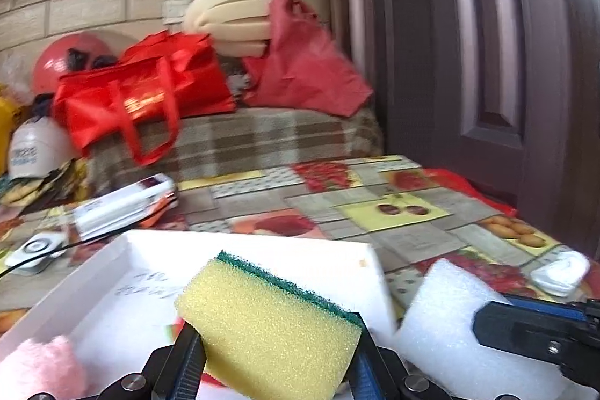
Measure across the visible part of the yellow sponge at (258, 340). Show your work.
Actual span ≈ 3.9 cm
Endpoints: (233, 388), (290, 282)
Span in the image = sqrt((290 - 233)^2 + (388 - 282)^2) = 120 px
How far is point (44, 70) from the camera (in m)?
0.611
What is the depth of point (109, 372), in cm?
20.1
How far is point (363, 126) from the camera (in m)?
0.779
